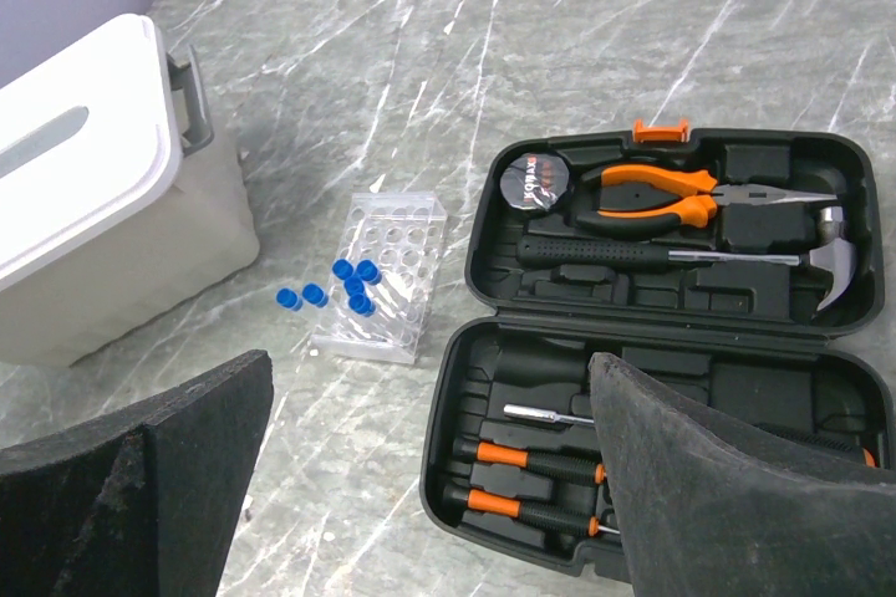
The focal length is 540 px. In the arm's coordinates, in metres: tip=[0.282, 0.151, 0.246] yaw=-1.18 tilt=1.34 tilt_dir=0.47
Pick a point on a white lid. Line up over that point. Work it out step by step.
White lid: pixel (56, 158)
Spot straight below the gripper: (553, 471)
Offset right in the image ≈ -0.333 m
Offset up in the image ≈ 0.221 m
Image right, in the arm's axes = (cos(yaw), sin(yaw)) = (cos(-1.18), sin(-1.18)) = (0.381, -0.925)
Image up, in the arm's axes = (-sin(yaw), cos(yaw)) = (0.925, 0.381)
Move = offset right × image right + offset up × image up = -0.333 × (0.381, -0.925) + 0.221 × (0.925, 0.381) = (0.078, 0.392) m
New position = tip + move = (0.282, 0.151) + (0.078, 0.392) = (0.360, 0.543) m
Length of the move = √(0.078² + 0.392²) = 0.400 m
Lined up before the move (within 0.02 m)? 0.400 ≥ 0.02, so no
